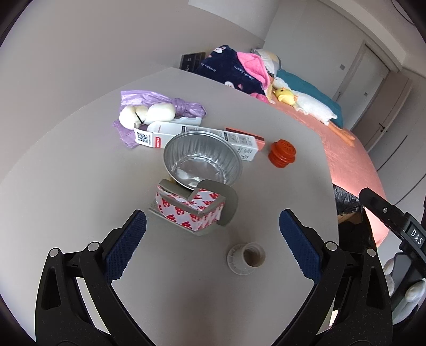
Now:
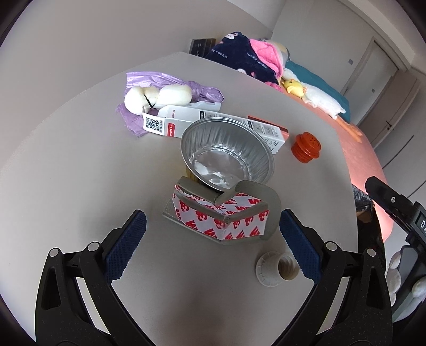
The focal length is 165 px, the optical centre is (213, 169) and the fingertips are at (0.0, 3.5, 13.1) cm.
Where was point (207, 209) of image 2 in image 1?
[184, 205]
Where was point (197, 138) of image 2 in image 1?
[178, 149]
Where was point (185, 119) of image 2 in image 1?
[169, 133]
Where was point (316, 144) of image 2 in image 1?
[291, 150]
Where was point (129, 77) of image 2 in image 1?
[123, 95]
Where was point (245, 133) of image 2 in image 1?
[219, 143]
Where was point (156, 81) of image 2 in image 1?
[147, 98]
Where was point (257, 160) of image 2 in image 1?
[230, 166]
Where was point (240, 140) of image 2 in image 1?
[216, 149]
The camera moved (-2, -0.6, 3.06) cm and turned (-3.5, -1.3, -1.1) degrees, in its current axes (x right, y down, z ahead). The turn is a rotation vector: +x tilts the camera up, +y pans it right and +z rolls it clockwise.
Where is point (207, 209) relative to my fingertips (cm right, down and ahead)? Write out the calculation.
Match in image 1: (184, 205)
Lens distortion: too large to triangulate
Estimated depth ≈ 10.8 cm
Right of the camera = (x − centre x) × depth / focal length = (207 − 213) × 10.8 / 165 = -0.4 cm
Down from the camera = (y − centre y) × depth / focal length = (209 − 169) × 10.8 / 165 = 2.6 cm
Offset = (right, down, depth) − fingertips = (-0.4, 2.6, 10.8) − (0.0, 3.5, 13.1) = (-0.4, -0.9, -2.3) cm
Between the fingers? maybe
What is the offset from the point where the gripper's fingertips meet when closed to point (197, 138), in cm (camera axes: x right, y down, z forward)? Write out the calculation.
Match in image 1: (178, 149)
Lens distortion: small
Without the rotation = (178, 149) rotated by (3.5, 1.3, 1.1) degrees = (182, 138)
Shift in x = 182 − 197 = -15 px
Pixels from centre = 182 − 213 = -31 px
Depth = (focal length × move right − pixels from centre × move ahead) / shift = (165 × (-2) − (-31) × 3.06) / (-15) = (-330 − (-94.86)) / (-15) = -235.14 / (-15) = 15.7 cm
Right of the camera = (x − centre x) × depth / focal length = (197 − 213) × 15.7 / 165 = -1.5 cm
Down from the camera = (y − centre y) × depth / focal length = (138 − 169) × 15.7 / 165 = -2.9 cm
Offset = (right, down, depth) − fingertips = (-1.5, -2.9, 15.7) − (0.0, 3.5, 13.1) = (-1.5, -6.4, 2.6) cm
Between the fingers? no
